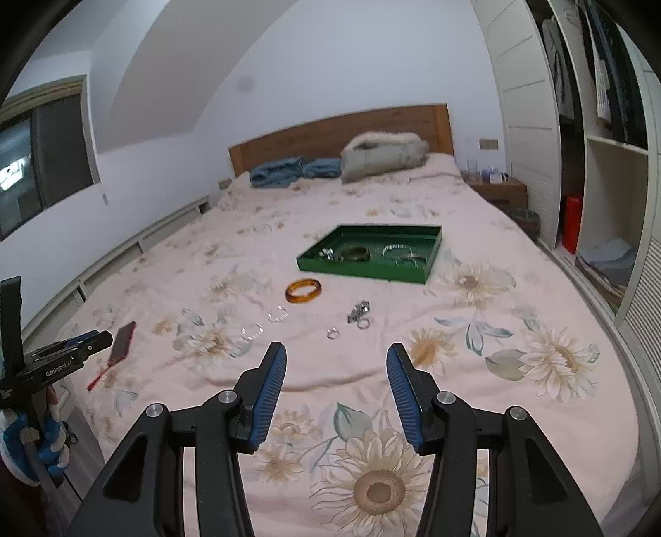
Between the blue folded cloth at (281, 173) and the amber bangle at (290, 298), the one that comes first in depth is the amber bangle.
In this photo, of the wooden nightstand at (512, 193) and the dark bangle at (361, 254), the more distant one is the wooden nightstand.
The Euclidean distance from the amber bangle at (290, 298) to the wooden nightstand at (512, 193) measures 65.1 inches.
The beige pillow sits 55.0 inches from the camera.
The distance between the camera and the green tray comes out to 24.2 inches.
